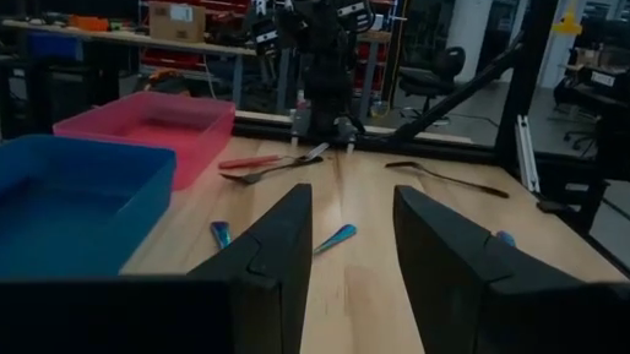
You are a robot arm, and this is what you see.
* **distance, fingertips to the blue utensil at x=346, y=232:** 37.8 centimetres
